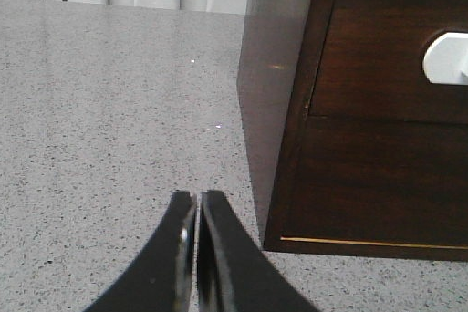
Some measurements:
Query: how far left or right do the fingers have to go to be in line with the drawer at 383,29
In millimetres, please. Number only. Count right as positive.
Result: 100
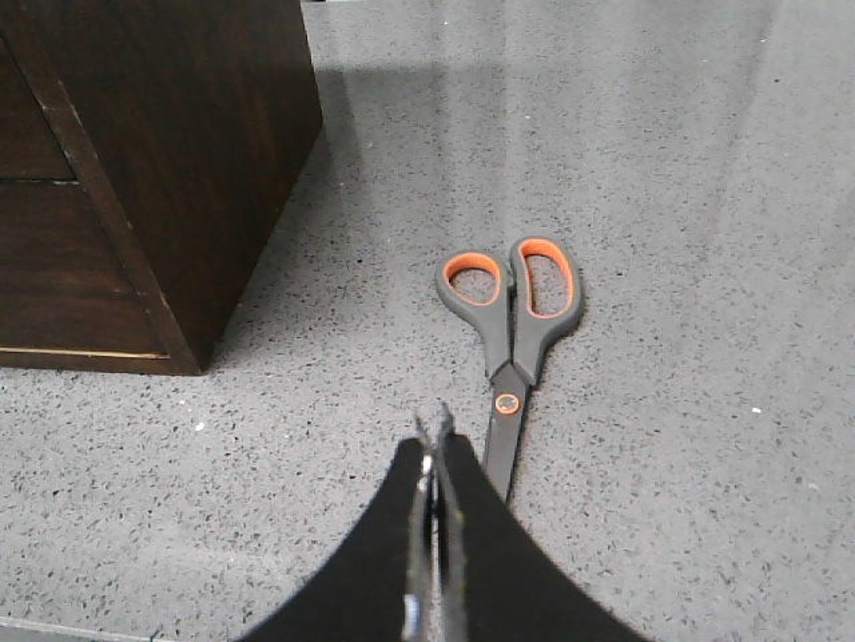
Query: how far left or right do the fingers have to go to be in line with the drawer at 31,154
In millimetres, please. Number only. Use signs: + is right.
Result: -144
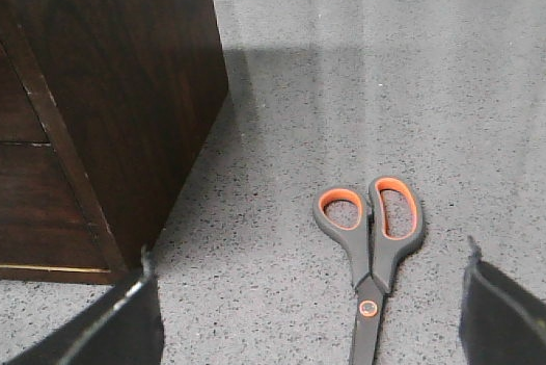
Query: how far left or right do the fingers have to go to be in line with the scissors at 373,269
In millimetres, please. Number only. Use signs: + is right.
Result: 40
